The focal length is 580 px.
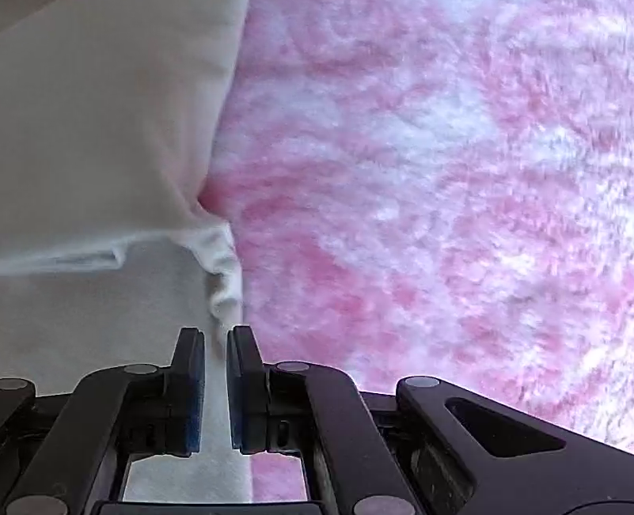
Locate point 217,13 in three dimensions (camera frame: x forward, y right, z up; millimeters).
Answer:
(235, -40, 104)

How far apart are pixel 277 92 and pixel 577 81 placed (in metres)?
0.15

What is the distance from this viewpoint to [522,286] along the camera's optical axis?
231mm

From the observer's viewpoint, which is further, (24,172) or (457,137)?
(457,137)

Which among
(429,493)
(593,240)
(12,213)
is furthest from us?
(593,240)

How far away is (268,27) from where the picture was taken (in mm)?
268

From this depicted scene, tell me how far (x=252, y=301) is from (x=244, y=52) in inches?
4.68

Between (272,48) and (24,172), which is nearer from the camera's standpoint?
(24,172)

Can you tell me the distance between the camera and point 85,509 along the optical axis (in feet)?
0.19

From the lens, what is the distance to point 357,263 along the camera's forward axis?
0.23 metres

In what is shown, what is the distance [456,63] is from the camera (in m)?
0.27

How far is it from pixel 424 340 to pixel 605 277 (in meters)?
0.09

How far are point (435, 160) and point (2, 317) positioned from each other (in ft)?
0.60

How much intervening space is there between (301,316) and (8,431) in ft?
0.51

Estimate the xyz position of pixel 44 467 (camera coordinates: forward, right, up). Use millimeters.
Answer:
(63, -32, -26)

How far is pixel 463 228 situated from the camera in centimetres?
23.9

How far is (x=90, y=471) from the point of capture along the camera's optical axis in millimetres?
64

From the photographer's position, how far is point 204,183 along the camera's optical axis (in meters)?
0.23

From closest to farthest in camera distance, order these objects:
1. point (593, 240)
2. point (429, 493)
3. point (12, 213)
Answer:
1. point (429, 493)
2. point (12, 213)
3. point (593, 240)

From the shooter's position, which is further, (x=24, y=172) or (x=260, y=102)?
(x=260, y=102)

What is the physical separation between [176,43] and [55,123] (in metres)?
0.06

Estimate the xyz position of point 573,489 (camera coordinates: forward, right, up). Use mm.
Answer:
(66, 33, -29)

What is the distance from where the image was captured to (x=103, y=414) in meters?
0.08
